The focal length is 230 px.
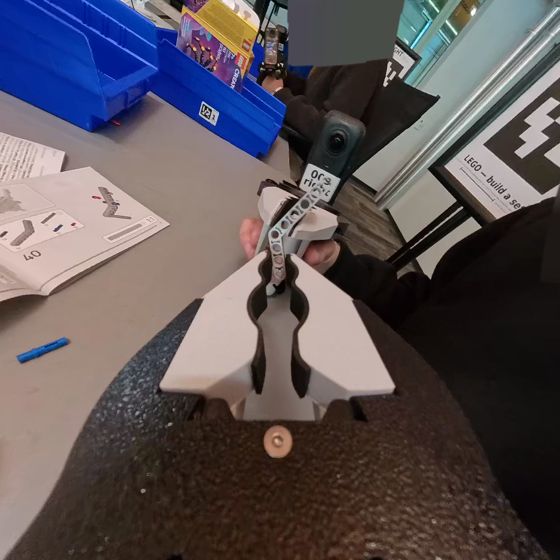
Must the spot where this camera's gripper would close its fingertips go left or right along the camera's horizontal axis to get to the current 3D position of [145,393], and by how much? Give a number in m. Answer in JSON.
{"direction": "left", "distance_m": 0.036}

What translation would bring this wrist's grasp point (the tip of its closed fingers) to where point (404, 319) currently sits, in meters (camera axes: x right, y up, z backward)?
(0.175, -0.070, -0.179)

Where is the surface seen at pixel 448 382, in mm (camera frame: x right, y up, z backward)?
(154, -94, -215)

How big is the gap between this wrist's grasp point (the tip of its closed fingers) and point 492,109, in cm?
60.2

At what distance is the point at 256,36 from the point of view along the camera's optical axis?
45.4 cm

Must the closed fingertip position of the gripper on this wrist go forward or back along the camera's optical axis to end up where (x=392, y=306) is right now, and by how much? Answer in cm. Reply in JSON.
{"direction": "forward", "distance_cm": 18.3}

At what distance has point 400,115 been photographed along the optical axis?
895 mm

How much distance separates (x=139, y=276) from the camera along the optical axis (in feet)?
0.724

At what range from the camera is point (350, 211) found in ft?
9.757

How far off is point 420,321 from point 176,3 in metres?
2.233

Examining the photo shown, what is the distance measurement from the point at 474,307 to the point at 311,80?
957 mm

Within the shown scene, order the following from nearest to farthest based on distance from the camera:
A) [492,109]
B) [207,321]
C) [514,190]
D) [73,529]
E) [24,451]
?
[73,529], [207,321], [24,451], [514,190], [492,109]

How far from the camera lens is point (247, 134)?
54.3cm

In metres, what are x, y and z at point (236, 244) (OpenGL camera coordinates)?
(-0.059, 0.048, -0.319)

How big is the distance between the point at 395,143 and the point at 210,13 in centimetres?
381.1

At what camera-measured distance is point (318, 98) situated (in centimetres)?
81.3

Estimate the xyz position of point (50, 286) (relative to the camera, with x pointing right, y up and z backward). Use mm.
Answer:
(-171, -5, -175)

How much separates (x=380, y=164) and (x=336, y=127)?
13.465 ft

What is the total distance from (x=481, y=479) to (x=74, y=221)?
29.8cm

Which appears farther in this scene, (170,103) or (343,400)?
(170,103)

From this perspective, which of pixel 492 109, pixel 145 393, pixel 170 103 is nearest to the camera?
pixel 145 393

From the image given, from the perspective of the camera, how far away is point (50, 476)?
0.127 m

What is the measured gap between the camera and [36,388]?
14.4cm

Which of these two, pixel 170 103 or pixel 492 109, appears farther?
pixel 170 103

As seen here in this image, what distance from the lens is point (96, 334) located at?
0.578ft

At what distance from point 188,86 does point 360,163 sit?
2.300ft

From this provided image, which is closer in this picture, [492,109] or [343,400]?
[343,400]
